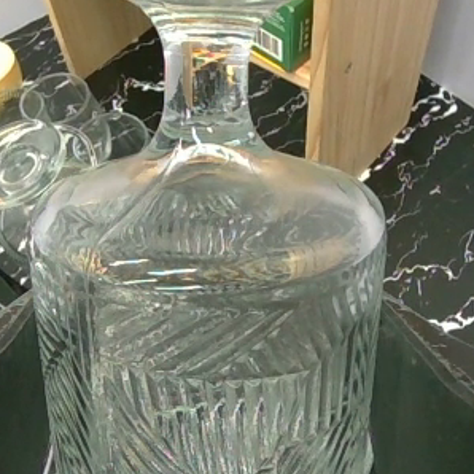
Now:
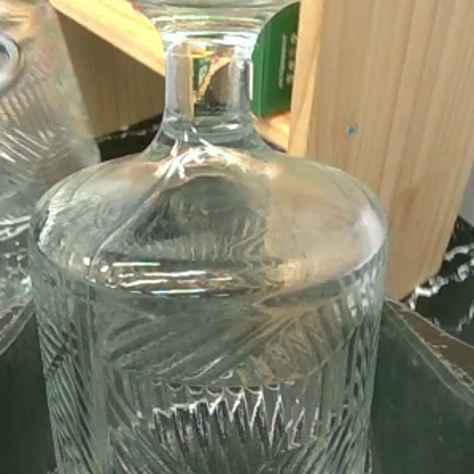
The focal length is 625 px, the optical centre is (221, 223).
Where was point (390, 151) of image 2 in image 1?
[372, 66]
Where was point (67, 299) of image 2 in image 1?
moved
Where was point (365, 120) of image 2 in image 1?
[356, 56]
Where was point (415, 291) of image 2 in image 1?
[393, 142]
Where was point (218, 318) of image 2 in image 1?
moved
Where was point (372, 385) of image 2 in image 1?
on the gripper
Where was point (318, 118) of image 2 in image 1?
[330, 69]
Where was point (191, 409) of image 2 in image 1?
moved
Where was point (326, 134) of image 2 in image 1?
[334, 75]
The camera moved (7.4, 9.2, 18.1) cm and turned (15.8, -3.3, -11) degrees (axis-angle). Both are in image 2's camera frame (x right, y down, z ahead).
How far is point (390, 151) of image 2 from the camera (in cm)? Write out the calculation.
Match in image 1: (372, 66)
Lens distortion: small
With the camera's turn undone = (372, 66) rotated by (-15.8, 3.3, 11) degrees = (417, 274)
Parallax in y = 274 − 151 = 123 px
Pixels from centre = 274 − 223 = 51 px
Depth = (focal length × move down − pixels from centre × move ahead) ÷ parallax = (625 × 9.2 − 51 × 18.1) ÷ 123 = (5750 − 923.1) ÷ 123 = 4826.9 ÷ 123 = 39.2 cm
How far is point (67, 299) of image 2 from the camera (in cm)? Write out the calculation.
Match in image 1: it moved, so can't triangulate
Estimated depth ≈ 10.0 cm
